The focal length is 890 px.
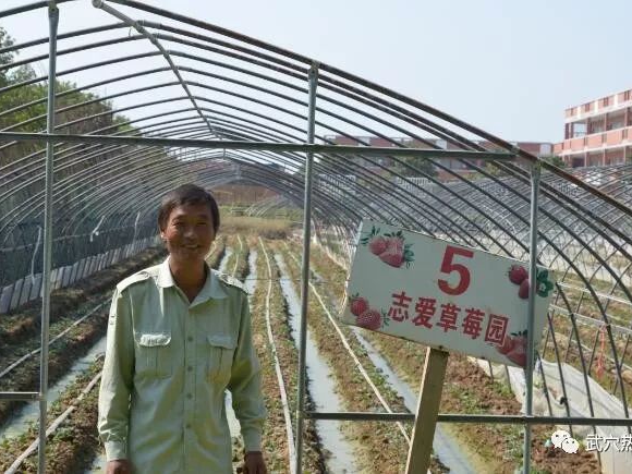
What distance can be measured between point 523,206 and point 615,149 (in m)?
28.4

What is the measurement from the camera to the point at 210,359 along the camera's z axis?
325 cm

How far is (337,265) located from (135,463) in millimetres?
28333

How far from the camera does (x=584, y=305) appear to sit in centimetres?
1957

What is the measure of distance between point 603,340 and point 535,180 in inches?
325

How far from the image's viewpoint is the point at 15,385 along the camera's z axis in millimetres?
10844

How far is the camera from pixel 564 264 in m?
24.0

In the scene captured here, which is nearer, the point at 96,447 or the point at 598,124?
the point at 96,447

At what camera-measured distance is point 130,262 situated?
30590mm

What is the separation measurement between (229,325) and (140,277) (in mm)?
376

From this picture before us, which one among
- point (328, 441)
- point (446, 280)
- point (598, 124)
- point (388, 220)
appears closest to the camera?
point (446, 280)

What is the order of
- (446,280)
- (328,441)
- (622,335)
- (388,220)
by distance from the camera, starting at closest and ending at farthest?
(446,280) → (328,441) → (622,335) → (388,220)

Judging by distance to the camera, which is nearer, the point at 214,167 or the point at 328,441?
the point at 328,441

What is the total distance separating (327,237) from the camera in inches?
1422

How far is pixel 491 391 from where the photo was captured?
38.2ft

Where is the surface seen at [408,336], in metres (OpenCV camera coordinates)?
(0.40, 0.43, 3.84)

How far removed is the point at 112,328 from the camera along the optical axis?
3224 millimetres

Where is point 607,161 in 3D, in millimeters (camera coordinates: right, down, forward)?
(15818, -4080, 48057)

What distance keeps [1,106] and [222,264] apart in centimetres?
911

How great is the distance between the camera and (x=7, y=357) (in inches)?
487

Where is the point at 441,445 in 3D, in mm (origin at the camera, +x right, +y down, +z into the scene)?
(1353, 2237, 9526)

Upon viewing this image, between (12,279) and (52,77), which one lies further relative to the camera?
(12,279)

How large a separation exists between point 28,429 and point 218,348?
6.65 meters
